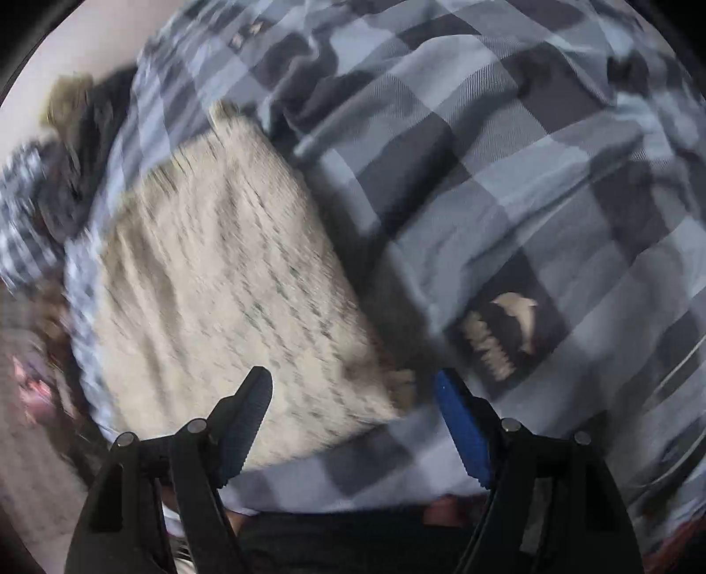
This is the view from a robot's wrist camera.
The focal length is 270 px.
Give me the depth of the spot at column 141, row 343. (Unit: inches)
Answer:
10.1 in.
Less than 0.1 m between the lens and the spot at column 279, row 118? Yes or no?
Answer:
No.
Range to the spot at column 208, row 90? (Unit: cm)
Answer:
27.4 cm.
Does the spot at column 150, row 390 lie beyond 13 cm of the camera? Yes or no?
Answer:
Yes.
